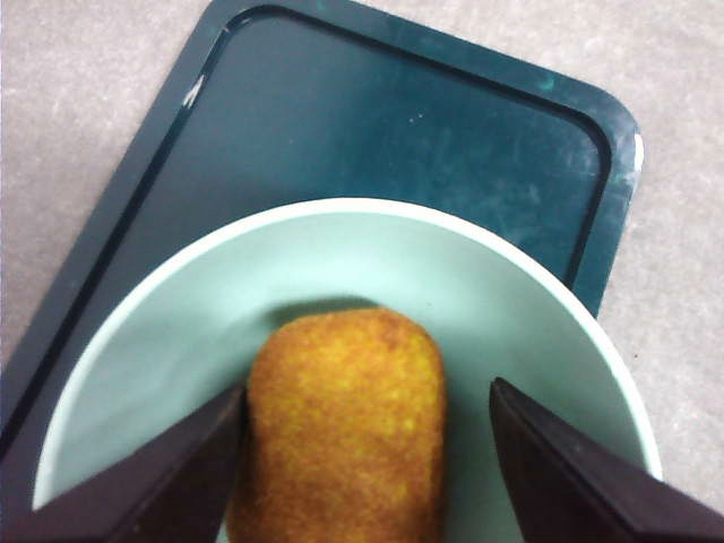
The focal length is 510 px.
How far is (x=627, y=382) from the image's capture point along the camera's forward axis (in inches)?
4.06

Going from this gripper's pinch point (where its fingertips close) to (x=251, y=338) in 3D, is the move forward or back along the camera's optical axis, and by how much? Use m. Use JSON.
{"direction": "forward", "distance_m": 0.027}

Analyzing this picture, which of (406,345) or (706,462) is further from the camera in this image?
(706,462)

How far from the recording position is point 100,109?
18.9 centimetres

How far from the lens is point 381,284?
5.63 inches

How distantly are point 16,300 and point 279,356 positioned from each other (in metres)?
0.11

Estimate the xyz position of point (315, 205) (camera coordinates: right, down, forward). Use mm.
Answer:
(-13, -15, 116)

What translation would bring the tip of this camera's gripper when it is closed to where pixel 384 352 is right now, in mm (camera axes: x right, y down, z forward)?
(2, -11, -4)

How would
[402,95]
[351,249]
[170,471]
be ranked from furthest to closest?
[402,95] > [351,249] > [170,471]

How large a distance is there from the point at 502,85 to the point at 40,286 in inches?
6.84

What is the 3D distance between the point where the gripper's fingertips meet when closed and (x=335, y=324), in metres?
0.02

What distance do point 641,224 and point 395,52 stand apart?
107mm

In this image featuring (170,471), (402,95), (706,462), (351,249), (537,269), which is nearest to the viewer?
(170,471)

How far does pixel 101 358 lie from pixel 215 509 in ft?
0.13

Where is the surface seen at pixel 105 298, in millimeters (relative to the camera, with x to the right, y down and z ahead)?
(-87, 8, 169)

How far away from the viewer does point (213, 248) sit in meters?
0.11

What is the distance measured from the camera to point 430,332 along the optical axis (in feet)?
0.48

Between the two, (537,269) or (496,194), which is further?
(496,194)

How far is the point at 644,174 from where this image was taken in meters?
0.18

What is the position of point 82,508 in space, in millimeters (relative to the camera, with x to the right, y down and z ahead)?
(-41, 34, 74)

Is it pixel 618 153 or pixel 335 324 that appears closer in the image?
pixel 335 324

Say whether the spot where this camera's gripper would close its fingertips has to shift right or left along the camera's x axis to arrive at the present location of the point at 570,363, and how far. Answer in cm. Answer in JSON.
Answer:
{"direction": "right", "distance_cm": 4.3}

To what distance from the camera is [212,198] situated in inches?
6.98

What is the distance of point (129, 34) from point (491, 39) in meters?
0.14

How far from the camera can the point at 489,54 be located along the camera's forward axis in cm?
18.7

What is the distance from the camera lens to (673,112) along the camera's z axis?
186 millimetres

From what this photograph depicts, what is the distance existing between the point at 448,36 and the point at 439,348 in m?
0.12
